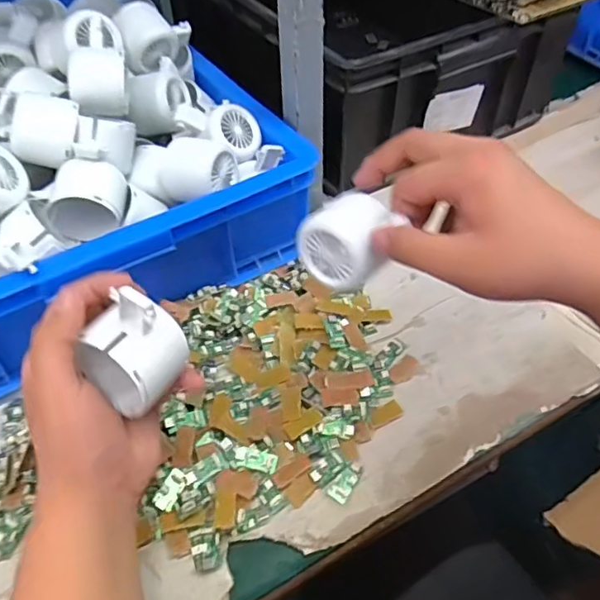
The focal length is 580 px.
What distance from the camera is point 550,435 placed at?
1.902 feet

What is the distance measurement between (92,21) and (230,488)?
0.406 metres

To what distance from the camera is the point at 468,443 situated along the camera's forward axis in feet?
1.526

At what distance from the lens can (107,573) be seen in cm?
32.0

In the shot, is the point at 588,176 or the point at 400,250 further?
the point at 588,176

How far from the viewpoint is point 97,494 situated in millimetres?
320

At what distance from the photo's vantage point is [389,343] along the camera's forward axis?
528mm

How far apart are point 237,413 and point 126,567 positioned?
0.163m

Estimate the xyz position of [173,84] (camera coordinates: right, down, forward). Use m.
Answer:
(-0.122, -0.207, 0.546)

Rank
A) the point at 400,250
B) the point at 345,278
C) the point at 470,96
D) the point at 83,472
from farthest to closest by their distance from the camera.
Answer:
the point at 470,96
the point at 345,278
the point at 400,250
the point at 83,472

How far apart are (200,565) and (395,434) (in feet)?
0.572

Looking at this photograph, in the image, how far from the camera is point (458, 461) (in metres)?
0.457

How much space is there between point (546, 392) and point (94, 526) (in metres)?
0.361

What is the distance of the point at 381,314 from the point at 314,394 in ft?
0.357

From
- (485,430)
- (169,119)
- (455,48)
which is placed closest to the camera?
(485,430)

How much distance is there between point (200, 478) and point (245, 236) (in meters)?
0.228

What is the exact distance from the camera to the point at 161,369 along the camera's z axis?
339 millimetres

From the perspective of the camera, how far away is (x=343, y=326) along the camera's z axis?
52.8 centimetres

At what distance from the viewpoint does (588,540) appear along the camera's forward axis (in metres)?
0.602

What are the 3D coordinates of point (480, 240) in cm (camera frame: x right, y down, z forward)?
(10.1, -3.4, 32.8)

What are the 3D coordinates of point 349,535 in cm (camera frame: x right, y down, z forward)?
(3.4, 16.6, 42.2)

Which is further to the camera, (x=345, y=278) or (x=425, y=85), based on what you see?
(x=425, y=85)
